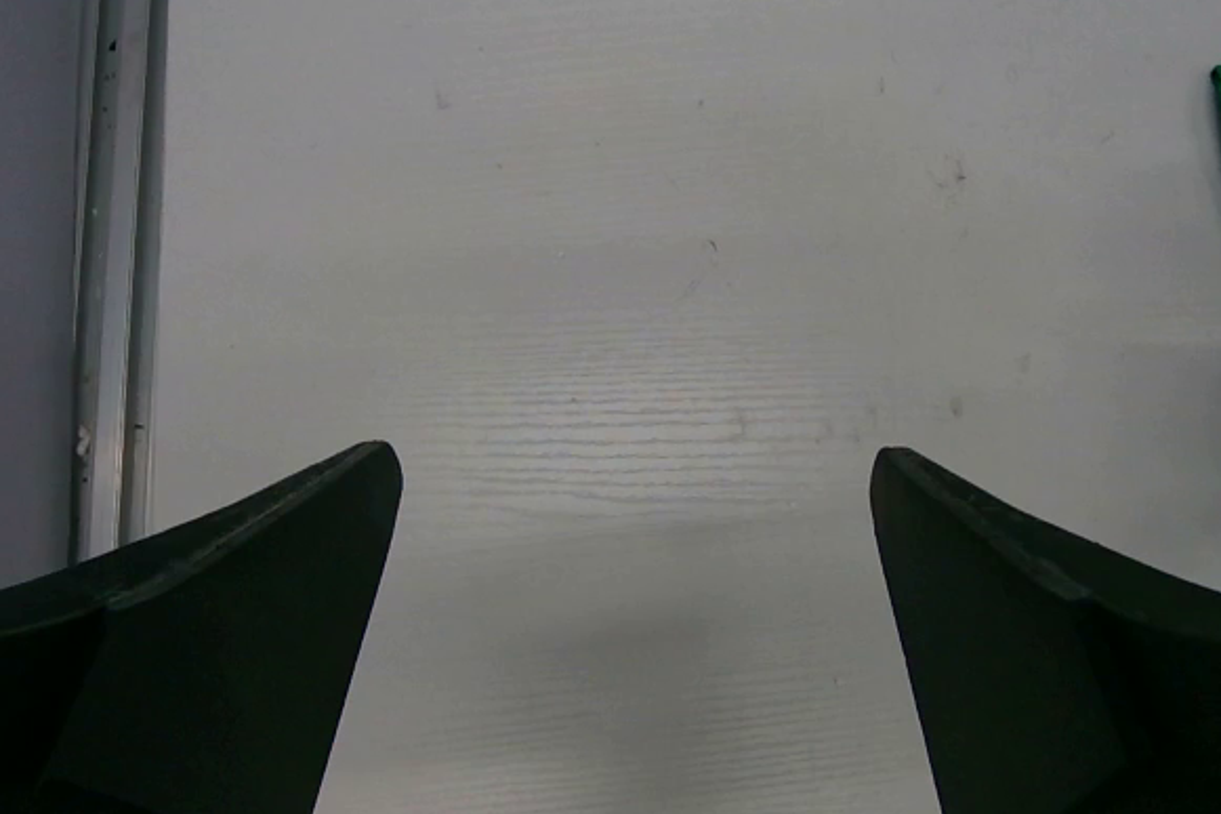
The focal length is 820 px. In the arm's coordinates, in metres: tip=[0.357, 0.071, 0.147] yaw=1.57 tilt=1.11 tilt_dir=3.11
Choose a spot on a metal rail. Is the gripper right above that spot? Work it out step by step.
Metal rail: at (116, 188)
Spot straight below the gripper: (630, 506)
Gap right in the image: about -0.194 m
Gap up in the image: about 0.117 m
Image right, in the arm's axes = (cos(yaw), sin(yaw)) = (cos(1.57), sin(1.57)) = (0.001, 1.000)
Image up, in the arm's axes = (-sin(yaw), cos(yaw)) = (-1.000, 0.001)
Move = gap right * image right + gap up * image up = -0.194 * (0.001, 1.000) + 0.117 * (-1.000, 0.001) = (-0.117, -0.194) m
New position = tip + move = (0.357, 0.071) + (-0.117, -0.194) = (0.240, -0.123) m
Length of the move = sqrt((-0.117)^2 + (-0.194)^2) = 0.227 m
Lined up (within 0.02 m)? 0.227 >= 0.02, so no
